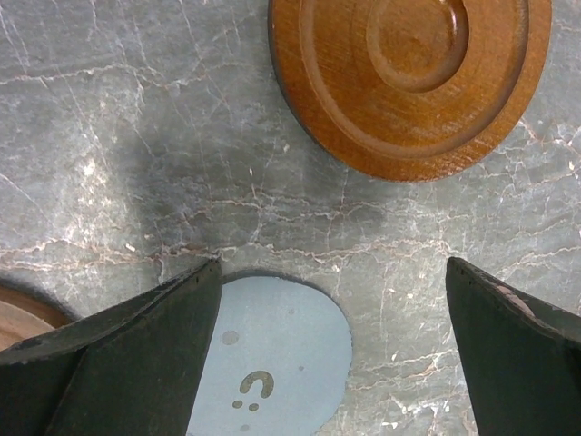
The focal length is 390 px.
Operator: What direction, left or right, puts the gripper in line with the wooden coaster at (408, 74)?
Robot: Right
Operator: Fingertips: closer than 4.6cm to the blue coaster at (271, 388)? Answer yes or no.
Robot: No
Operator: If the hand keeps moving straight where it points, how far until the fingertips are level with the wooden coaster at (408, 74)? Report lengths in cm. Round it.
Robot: About 5cm
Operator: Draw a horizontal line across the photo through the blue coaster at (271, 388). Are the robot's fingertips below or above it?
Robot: Above
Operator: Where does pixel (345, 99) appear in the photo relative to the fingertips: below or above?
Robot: Above
